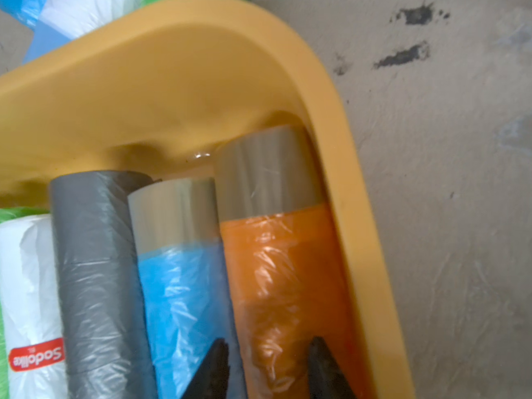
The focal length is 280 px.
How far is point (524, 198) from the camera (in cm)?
11.3
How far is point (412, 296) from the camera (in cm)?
12.4
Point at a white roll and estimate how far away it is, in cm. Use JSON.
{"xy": [25, 244], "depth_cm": 13.0}
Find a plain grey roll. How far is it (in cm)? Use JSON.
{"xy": [112, 391], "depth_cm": 11.0}
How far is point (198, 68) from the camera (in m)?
0.10
